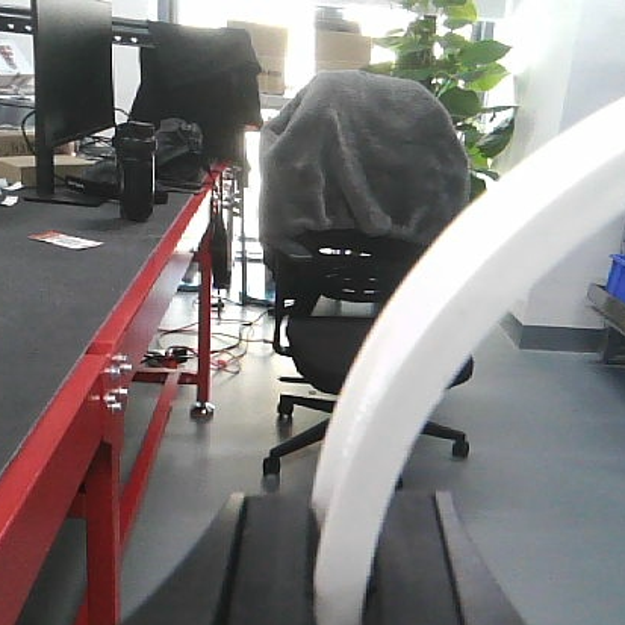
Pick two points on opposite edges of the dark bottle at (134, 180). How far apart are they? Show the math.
Physical span ≈ 20.5 cm
Edges: (134, 121), (134, 220)
Span in the image = 220 - 121 = 99 px
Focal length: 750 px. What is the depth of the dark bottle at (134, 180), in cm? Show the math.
Distance from the camera = focal length * physical span / span in the image = 750 * 20.5 / 99 = 155.3 cm
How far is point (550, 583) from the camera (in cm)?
177.1
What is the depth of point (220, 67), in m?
2.313
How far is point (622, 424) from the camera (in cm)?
255.8
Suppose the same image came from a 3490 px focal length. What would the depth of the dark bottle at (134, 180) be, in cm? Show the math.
Distance from the camera = focal length * physical span / span in the image = 3490 * 20.5 / 99 = 722.7 cm
